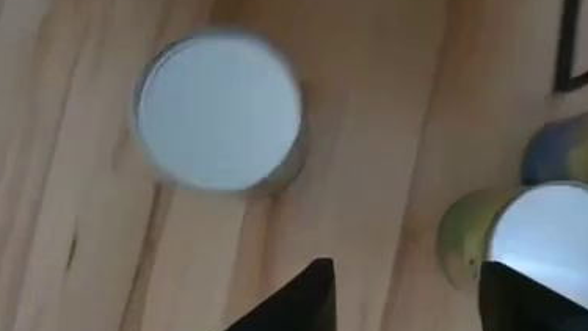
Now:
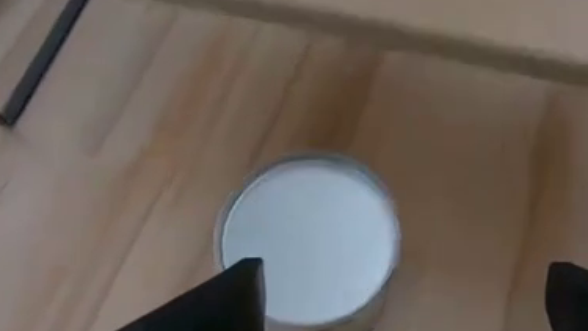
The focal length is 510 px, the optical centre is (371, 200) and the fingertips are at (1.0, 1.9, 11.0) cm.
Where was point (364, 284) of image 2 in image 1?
[280, 144]
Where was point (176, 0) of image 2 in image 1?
out of view
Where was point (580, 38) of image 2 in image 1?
out of view
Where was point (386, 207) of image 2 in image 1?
[289, 74]
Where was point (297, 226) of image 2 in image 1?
[209, 102]
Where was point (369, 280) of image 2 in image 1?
[283, 140]
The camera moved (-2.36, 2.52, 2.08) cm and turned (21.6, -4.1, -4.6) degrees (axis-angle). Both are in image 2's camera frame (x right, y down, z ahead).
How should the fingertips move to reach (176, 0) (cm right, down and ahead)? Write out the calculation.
Match in image 1: out of view, so can't triangulate
Estimated depth: about 17.4 cm
Right of the camera = (x - centre x) * depth / focal length = (176 - 371) * 17.4 / 510 = -6.7 cm
Down from the camera = (y - centre y) * depth / focal length = (0 - 200) * 17.4 / 510 = -6.8 cm
From the fingertips = (right, down, depth) - fingertips = (-6.7, -6.8, 17.4) - (1.0, 1.9, 11.0) = (-7.7, -8.7, 6.4) cm
Between the fingers? no
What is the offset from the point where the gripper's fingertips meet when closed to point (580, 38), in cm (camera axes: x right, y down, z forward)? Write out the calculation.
Match in image 1: out of view, so can't triangulate
Estimated depth: about 16.5 cm
Right of the camera = (x - centre x) * depth / focal length = (580 - 371) * 16.5 / 510 = 6.8 cm
Down from the camera = (y - centre y) * depth / focal length = (38 - 200) * 16.5 / 510 = -5.2 cm
From the fingertips = (right, down, depth) - fingertips = (6.8, -5.2, 16.5) - (1.0, 1.9, 11.0) = (5.8, -7.1, 5.5) cm
Between the fingers? no
